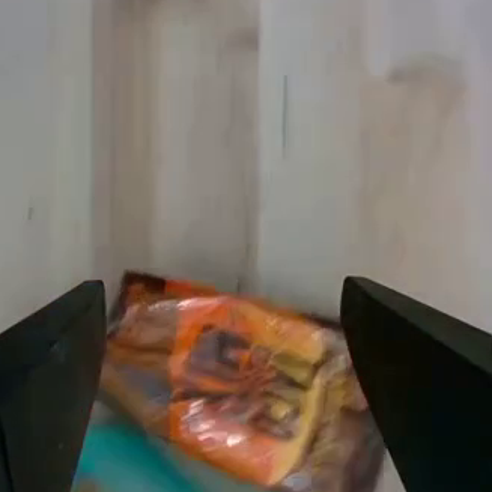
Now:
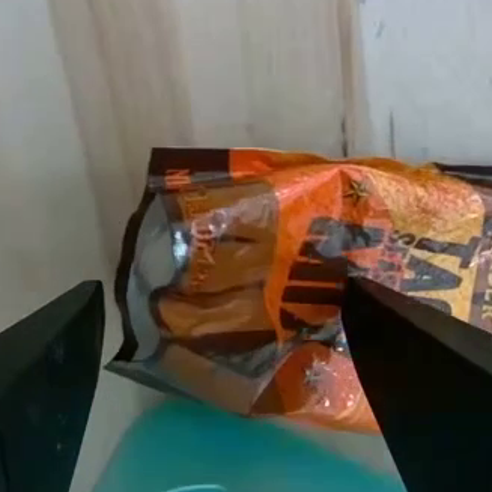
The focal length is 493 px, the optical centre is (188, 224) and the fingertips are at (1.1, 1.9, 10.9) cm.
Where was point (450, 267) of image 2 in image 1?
[298, 378]
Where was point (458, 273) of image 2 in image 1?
[304, 384]
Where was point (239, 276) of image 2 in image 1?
[155, 342]
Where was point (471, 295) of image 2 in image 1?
[319, 401]
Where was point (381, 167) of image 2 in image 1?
[257, 303]
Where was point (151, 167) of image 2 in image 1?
[123, 280]
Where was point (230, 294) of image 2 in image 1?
[149, 351]
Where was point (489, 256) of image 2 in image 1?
[329, 378]
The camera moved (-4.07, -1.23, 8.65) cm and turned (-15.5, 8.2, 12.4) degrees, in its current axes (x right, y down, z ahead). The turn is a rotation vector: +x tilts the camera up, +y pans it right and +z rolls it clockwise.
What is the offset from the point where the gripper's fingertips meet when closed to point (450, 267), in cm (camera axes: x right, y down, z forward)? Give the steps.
Match in image 1: (298, 378)
Lens distortion: small
With the camera's turn undone = (298, 378) rotated by (15.5, -8.2, -12.4) degrees = (238, 221)
Shift in x = 238 - 450 = -212 px
Pixels from centre = 238 - 188 = 50 px
Depth = (focal length · move right - pixels from centre · move ahead) / shift = (493 · (-4.07) - 50 · 8.65) / (-212) = (-2006.51 - 432.5) / (-212) = -2439.01 / (-212) = 11.5 cm
Right of the camera = (x - centre x) · depth / focal length = (450 - 188) · 11.5 / 493 = 6.1 cm
Down from the camera = (y - centre y) · depth / focal length = (267 - 224) · 11.5 / 493 = 1.0 cm
Offset = (right, down, depth) - fingertips = (6.1, 1.0, 11.5) - (1.1, 1.9, 10.9) = (5.0, -0.9, 0.6) cm
Would the fingertips close on that exact spot? no
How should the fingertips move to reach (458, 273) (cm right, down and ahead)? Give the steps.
Match in image 1: (304, 384)
Lens distortion: small
With the camera's turn undone = (304, 384) rotated by (15.5, -8.2, -12.4) degrees = (244, 225)
Shift in x = 244 - 458 = -214 px
Pixels from centre = 244 - 188 = 56 px
Depth = (focal length · move right - pixels from centre · move ahead) / shift = (493 · (-4.07) - 56 · 8.65) / (-214) = (-2006.51 - 484.4) / (-214) = -2490.91 / (-214) = 11.6 cm
Right of the camera = (x - centre x) · depth / focal length = (458 - 188) · 11.6 / 493 = 6.4 cm
Down from the camera = (y - centre y) · depth / focal length = (273 - 224) · 11.6 / 493 = 1.2 cm
Offset = (right, down, depth) - fingertips = (6.4, 1.2, 11.6) - (1.1, 1.9, 10.9) = (5.3, -0.7, 0.7) cm
Would the fingertips close on that exact spot? no
